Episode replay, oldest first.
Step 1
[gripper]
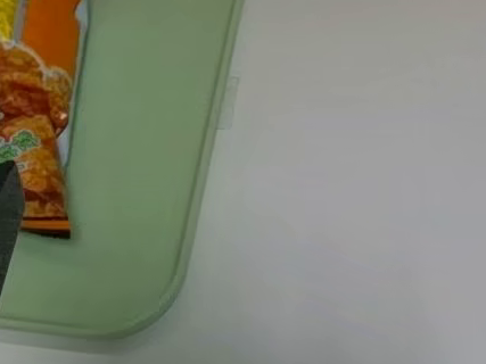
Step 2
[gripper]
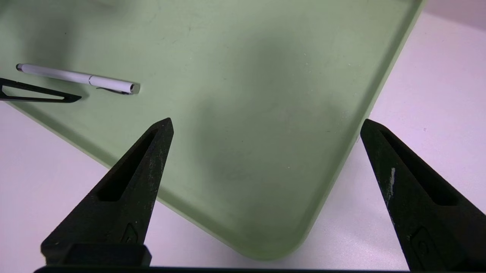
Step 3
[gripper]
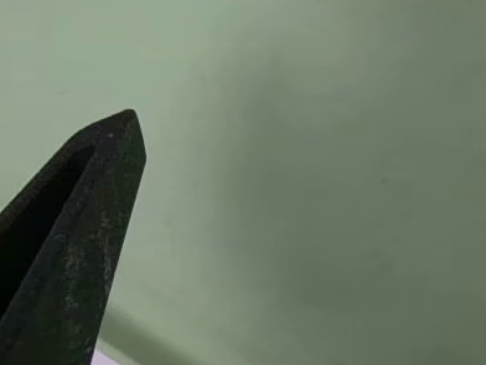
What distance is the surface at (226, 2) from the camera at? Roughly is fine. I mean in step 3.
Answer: 9 inches.
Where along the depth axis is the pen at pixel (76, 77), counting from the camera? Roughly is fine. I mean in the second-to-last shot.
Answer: 9 inches.
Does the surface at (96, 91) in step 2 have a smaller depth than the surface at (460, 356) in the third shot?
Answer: No.
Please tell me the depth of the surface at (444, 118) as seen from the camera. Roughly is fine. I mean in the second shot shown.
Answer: 7 inches.
